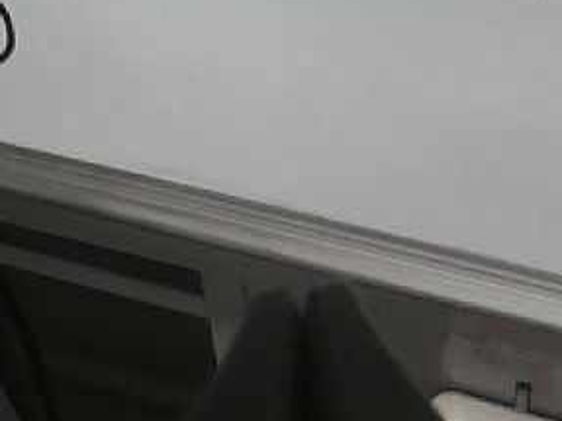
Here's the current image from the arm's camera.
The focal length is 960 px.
Along the camera's viewing axis, point column 167, row 110 is 0.354 metres out.
In this photo, of point column 22, row 382 and point column 151, row 253, the more distant one is point column 22, row 382.
Measured in 3D, the distance from point column 339, row 294 to point column 167, row 110 is 0.251 metres.
The straight-line distance between point column 151, row 253 and point column 22, row 382 is 0.208 metres.
From the viewpoint of this photo, point column 408, row 367 is 0.452 metres away.
Point column 77, row 8 has a depth from the camera of 0.357 metres.
From point column 408, row 367 to point column 561, row 63 it is 0.193 metres.
